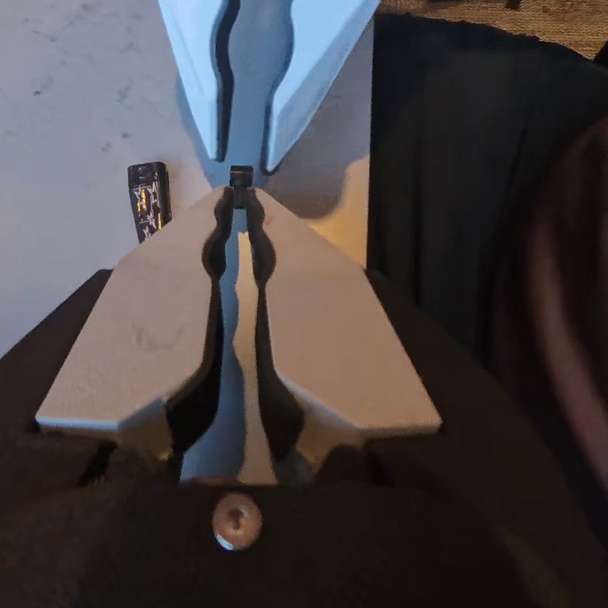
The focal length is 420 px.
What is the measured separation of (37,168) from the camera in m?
0.151

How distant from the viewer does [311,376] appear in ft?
0.248

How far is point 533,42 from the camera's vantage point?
28.1 centimetres

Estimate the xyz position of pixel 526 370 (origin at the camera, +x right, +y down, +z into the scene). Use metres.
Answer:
(0.098, 0.027, 0.216)

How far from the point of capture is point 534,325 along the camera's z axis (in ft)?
0.676

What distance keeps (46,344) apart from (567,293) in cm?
19.9

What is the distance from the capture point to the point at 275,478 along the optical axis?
5.83 inches

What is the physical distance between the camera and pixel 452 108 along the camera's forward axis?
255 mm

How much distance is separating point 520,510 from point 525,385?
0.168m

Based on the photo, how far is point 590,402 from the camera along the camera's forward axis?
0.182 metres

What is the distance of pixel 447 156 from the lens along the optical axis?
9.92 inches

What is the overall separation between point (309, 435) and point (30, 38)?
206 millimetres

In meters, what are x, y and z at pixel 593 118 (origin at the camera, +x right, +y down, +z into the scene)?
(0.173, -0.116, 0.265)

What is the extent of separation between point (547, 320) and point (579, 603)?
0.160 meters

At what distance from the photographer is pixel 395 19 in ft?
0.908

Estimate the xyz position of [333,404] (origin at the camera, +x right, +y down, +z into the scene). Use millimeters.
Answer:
(4, 15, 72)
